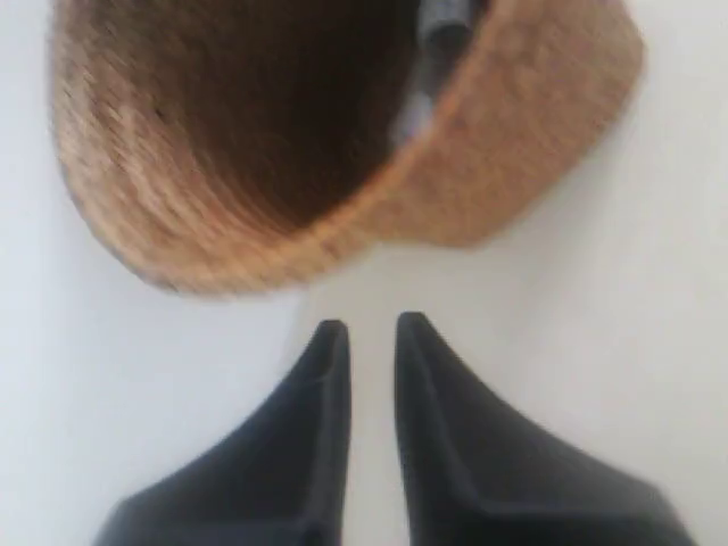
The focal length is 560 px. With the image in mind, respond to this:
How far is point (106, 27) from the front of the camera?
0.949 feet

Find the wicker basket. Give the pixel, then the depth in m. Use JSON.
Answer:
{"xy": [228, 148], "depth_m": 0.346}

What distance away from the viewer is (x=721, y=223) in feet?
1.01

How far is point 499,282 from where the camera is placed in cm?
38.2

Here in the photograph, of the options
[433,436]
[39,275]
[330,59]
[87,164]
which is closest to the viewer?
[433,436]

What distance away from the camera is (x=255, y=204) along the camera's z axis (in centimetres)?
32.3

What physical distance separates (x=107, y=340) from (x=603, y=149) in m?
0.59

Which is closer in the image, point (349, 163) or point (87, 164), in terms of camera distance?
point (87, 164)

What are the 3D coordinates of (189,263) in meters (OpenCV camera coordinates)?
(-0.070, 0.006, 0.229)

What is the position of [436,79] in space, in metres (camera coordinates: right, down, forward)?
(0.056, -0.128, 0.425)

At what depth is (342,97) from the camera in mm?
464

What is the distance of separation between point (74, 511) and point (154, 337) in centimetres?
25.6

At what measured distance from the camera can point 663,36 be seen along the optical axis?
1.094ft

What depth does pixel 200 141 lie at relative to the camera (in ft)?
1.08

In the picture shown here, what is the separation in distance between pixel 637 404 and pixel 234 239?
24.4 centimetres

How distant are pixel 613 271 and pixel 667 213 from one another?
4.4 cm

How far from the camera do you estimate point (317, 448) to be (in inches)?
2.72

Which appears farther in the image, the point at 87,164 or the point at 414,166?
the point at 87,164
